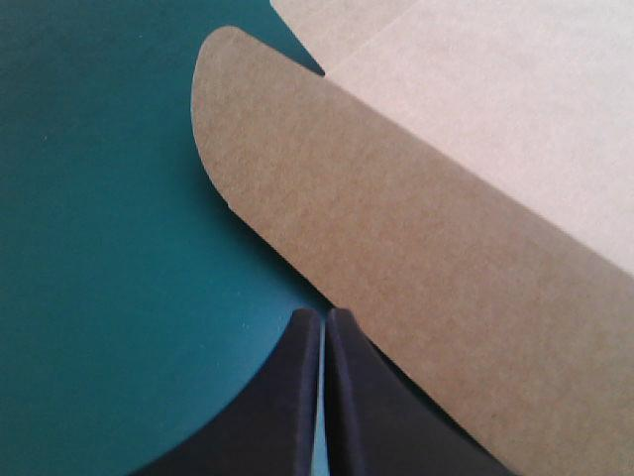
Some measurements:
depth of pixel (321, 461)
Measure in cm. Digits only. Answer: 22.7
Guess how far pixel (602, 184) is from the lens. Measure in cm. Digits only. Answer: 31.4
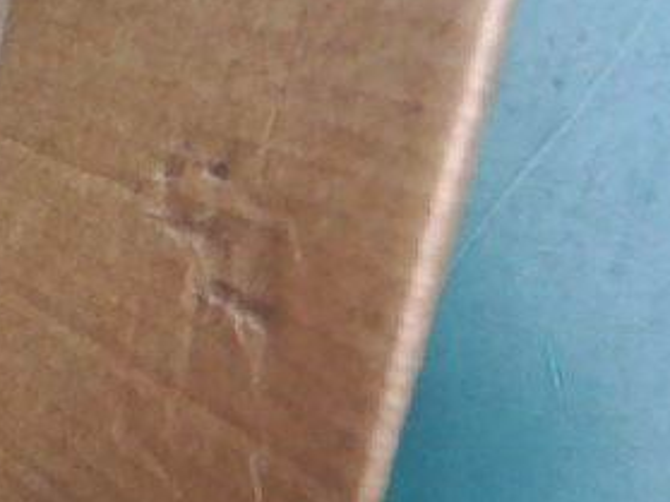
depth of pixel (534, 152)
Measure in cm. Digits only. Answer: 23.6
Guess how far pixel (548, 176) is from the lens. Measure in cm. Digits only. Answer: 23.6
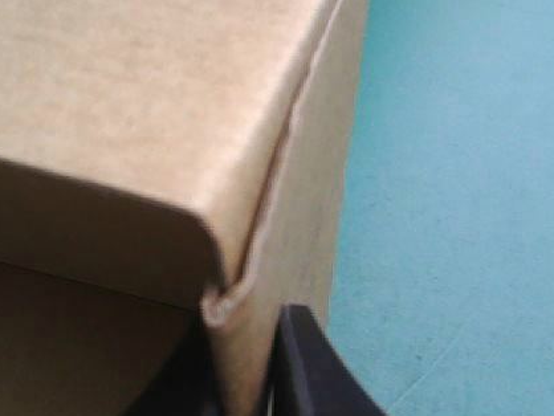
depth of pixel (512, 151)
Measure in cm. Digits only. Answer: 34.5
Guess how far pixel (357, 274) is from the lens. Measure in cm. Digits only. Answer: 29.8
